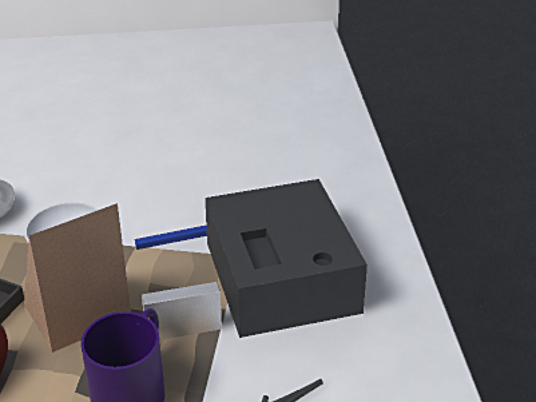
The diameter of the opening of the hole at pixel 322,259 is 2.4 centimetres.
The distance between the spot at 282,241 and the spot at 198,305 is 13.0 centimetres.
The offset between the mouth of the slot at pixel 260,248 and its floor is 1.4 centimetres.
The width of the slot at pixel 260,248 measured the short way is 3.3 centimetres.
